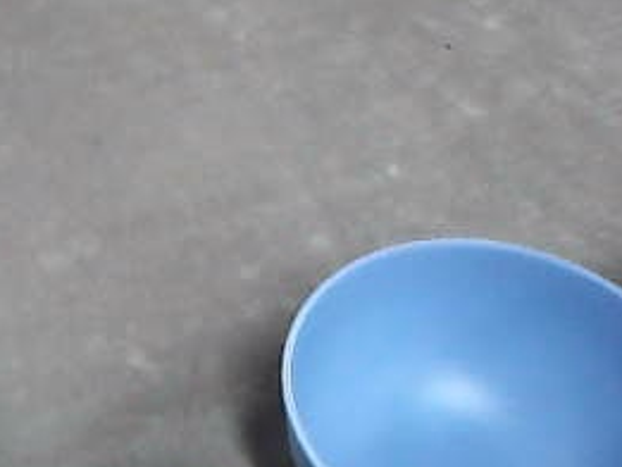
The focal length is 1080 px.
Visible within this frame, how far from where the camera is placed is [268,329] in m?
0.492

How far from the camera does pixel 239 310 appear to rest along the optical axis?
0.498m

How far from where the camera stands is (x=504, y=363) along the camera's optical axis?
45.5 cm

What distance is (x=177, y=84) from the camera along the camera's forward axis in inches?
24.43

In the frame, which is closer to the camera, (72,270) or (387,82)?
(72,270)

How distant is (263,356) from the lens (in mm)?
480

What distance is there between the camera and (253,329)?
490 millimetres

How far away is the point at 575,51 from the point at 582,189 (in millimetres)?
130

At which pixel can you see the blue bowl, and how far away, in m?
(499, 418), 0.451 m

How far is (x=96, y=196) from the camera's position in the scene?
1.786 ft

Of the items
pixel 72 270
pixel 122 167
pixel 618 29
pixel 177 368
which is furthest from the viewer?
pixel 618 29

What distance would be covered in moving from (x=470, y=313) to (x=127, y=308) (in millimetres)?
154

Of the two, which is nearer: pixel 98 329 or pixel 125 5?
pixel 98 329

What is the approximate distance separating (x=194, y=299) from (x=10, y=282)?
3.41 inches

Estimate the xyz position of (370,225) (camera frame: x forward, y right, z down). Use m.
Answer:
(0.551, 0.030, -0.004)

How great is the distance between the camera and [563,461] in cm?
43.1

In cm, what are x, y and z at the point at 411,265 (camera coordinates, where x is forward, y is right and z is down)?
(43.7, 3.9, 1.3)

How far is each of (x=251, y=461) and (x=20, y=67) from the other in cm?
29.7
